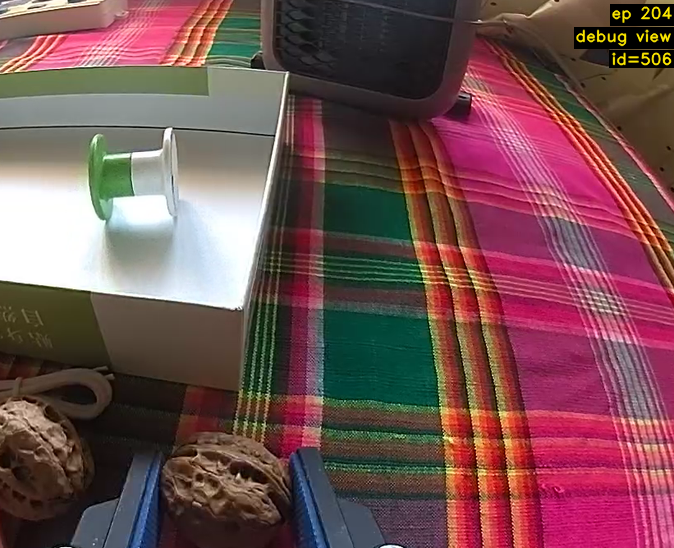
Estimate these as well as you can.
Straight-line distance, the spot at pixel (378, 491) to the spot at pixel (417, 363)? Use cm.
5 centimetres
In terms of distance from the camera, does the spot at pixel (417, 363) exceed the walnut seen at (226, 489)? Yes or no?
yes
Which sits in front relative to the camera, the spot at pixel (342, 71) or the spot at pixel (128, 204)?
the spot at pixel (128, 204)
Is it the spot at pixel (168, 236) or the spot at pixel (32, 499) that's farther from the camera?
the spot at pixel (168, 236)
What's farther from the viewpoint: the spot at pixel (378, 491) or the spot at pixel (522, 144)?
the spot at pixel (522, 144)
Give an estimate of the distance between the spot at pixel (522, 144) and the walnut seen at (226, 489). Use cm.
27 centimetres
